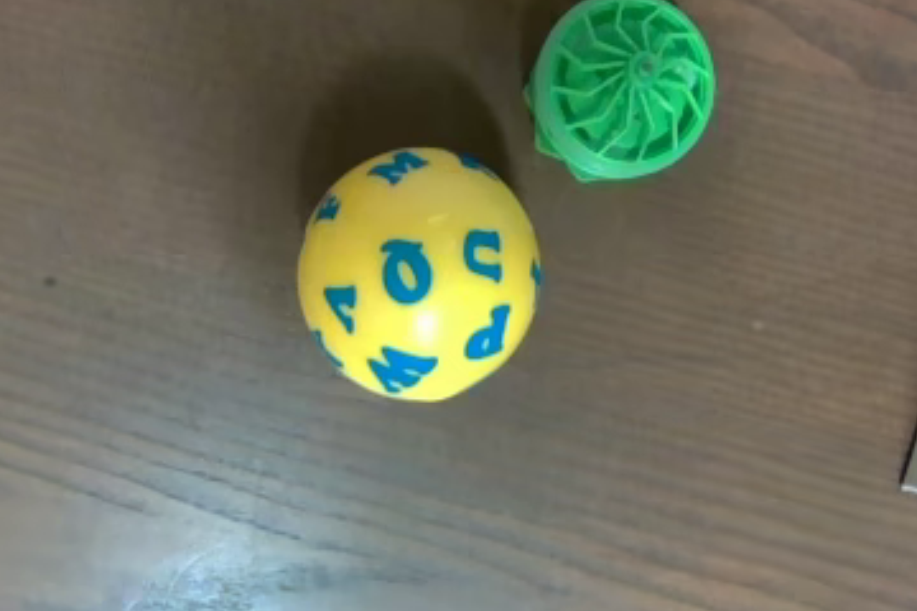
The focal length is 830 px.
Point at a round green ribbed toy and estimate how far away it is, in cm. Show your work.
Location: (622, 82)
Opposite edges: (530, 105), (711, 64)
Apparent size = sqrt((711 - 530)^2 + (105 - 64)^2) = 186 px
Real size: about 5.2 cm
Distance from the camera = focal length * real size / apparent size = 830 * 5.2 / 186 = 23.2 cm
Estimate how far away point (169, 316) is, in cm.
25.3
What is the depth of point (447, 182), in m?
0.20
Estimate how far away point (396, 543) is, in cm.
26.3
